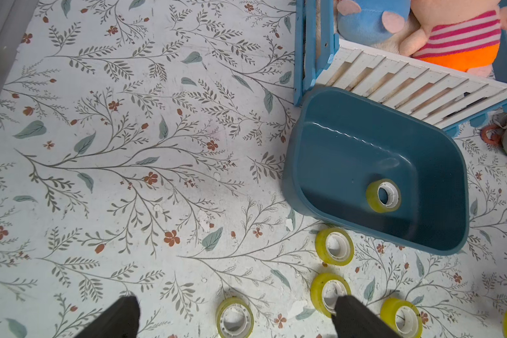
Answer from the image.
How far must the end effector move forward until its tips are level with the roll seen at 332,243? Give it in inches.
Looks like 6.8 inches.
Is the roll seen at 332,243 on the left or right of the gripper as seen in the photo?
Right!
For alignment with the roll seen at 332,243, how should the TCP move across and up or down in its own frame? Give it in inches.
Move 4.9 inches to the right and 4.7 inches down.
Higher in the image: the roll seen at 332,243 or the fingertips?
In the image, the roll seen at 332,243 appears higher than the fingertips.
